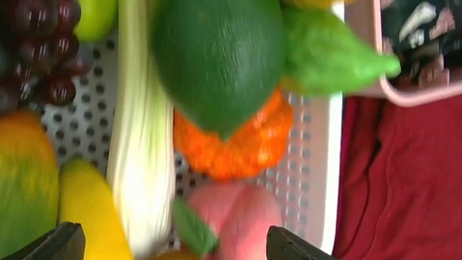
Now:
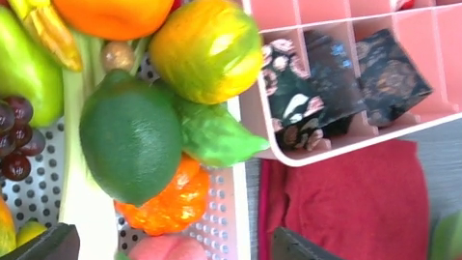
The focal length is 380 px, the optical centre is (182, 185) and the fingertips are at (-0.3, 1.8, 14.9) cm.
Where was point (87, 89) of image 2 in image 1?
out of view
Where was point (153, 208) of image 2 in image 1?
[224, 146]
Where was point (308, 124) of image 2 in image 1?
[424, 50]
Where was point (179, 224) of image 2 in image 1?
[253, 168]
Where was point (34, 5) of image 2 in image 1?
out of view
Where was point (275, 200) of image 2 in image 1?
[358, 149]
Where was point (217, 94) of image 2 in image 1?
out of view
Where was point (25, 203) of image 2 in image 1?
[68, 136]
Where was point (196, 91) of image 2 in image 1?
out of view
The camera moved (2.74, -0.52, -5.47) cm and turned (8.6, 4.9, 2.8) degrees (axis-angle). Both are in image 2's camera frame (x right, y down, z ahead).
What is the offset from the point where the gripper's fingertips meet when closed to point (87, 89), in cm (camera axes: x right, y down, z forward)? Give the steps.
Match in image 1: out of view, so can't triangulate
Depth by eye: about 26.3 cm
Right of the camera = (x - centre x) * depth / focal length = (87 - 182) * 26.3 / 380 = -6.6 cm
Down from the camera = (y - centre y) * depth / focal length = (89 - 185) * 26.3 / 380 = -6.6 cm
Offset = (right, down, depth) - fingertips = (-6.6, -6.6, 26.3) - (-0.3, 1.8, 14.9) = (-6.3, -8.4, 11.4) cm
Between the fingers? no
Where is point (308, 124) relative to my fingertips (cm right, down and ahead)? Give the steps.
Match in image 1: (424, 50)
Lens distortion: small
Without the rotation = (424, 50) rotated by (-8.6, -4.9, -2.8) degrees = (367, 106)
Shift in x = 367 - 308 = 59 px
Pixels from centre = 367 - 182 = 185 px
Depth = (focal length * move right - pixels from centre * move ahead) / shift = (380 * 2.74 - 185 * (-5.47)) / 59 = (1041.2 - (-1011.95)) / 59 = 2053.15 / 59 = 34.8 cm
Right of the camera = (x - centre x) * depth / focal length = (308 - 182) * 34.8 / 380 = 11.5 cm
Down from the camera = (y - centre y) * depth / focal length = (124 - 185) * 34.8 / 380 = -5.6 cm
Offset = (right, down, depth) - fingertips = (11.5, -5.6, 34.8) - (-0.3, 1.8, 14.9) = (11.8, -7.4, 19.9) cm
Between the fingers? no
